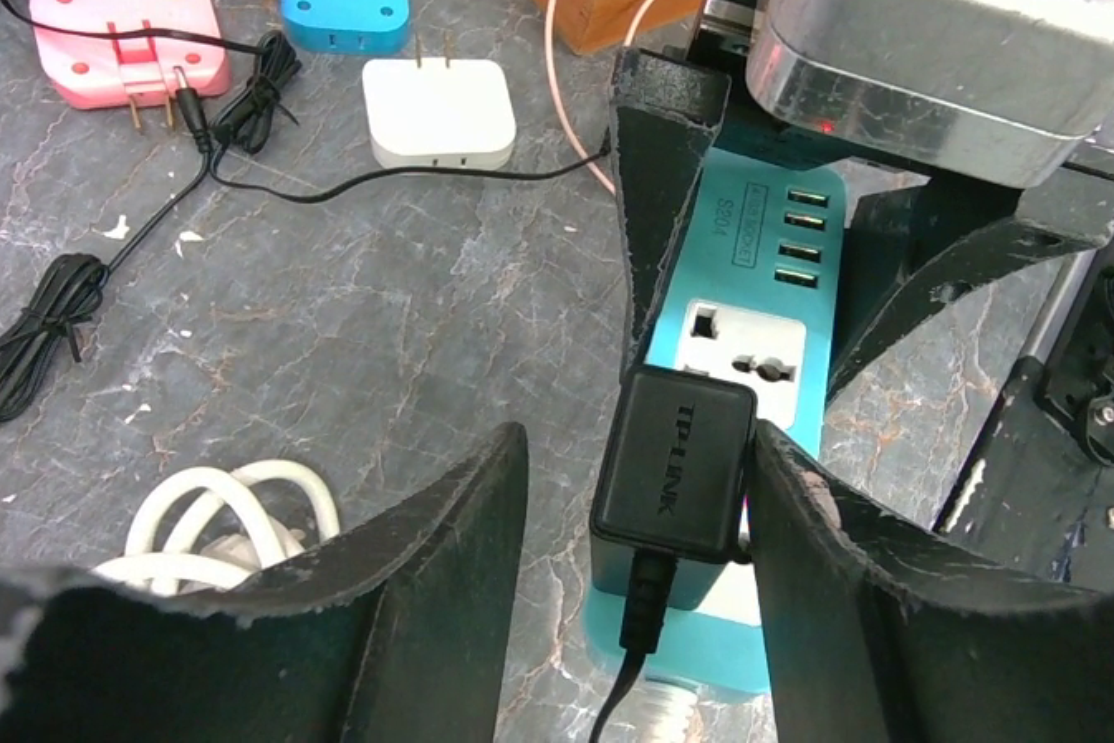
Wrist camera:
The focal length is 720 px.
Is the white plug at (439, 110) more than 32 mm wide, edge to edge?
Yep.
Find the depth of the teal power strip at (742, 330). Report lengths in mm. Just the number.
198
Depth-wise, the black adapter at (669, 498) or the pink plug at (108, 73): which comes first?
black adapter
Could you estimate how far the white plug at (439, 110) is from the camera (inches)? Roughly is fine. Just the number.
13
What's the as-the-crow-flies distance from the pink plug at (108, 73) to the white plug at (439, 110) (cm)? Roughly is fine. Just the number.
13
